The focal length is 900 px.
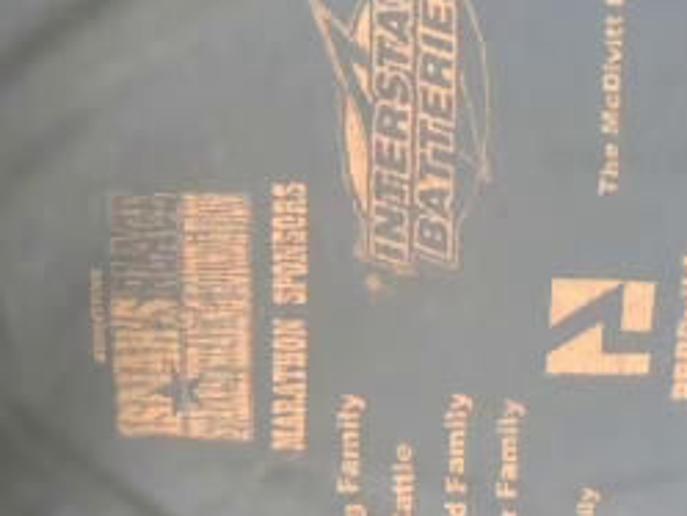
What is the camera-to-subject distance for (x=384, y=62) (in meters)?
0.334

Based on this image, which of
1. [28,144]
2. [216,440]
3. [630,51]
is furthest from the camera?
[630,51]

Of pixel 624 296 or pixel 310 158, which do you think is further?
pixel 624 296

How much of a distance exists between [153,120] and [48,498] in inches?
5.61

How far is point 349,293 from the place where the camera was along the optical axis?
338 millimetres

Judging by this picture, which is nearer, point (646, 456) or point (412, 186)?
point (412, 186)

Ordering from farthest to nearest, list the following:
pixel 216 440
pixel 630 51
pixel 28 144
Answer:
pixel 630 51, pixel 216 440, pixel 28 144

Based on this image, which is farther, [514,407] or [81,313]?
[514,407]

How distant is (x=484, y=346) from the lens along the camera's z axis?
35.4cm

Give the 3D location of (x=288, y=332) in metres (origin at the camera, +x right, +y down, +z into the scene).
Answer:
(-0.021, 0.028, 0.333)

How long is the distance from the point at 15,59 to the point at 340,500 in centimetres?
20.1

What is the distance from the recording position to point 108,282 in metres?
0.312

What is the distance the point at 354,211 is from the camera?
336 millimetres

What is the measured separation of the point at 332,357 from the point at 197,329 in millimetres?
52

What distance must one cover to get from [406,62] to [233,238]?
3.45 inches

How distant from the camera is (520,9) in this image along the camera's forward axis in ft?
1.137

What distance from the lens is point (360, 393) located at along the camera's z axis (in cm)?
34.2

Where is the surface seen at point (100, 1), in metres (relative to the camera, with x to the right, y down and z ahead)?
(-0.083, -0.088, 0.304)

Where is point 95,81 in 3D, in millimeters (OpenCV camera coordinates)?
(-86, -61, 306)

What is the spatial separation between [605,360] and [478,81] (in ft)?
0.386

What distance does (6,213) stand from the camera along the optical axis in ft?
0.985

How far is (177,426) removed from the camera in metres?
0.323

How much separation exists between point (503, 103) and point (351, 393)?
0.119 m
